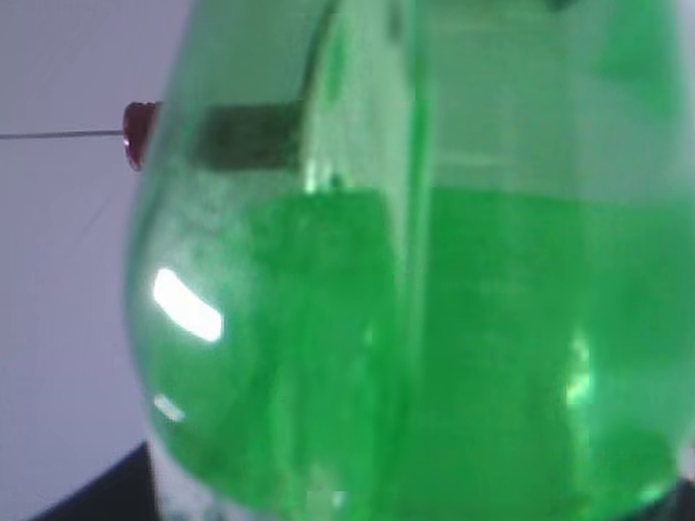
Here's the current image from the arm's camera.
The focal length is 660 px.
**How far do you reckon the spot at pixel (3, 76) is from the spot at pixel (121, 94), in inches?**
2.5 inches

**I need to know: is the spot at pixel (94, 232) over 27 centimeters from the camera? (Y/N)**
Y

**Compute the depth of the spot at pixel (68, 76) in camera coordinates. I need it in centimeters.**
39.4 centimeters

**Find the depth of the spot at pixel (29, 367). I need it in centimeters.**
43.1 centimeters

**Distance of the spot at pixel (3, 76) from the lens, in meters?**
0.391 meters

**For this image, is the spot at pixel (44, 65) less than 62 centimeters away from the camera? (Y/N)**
Y

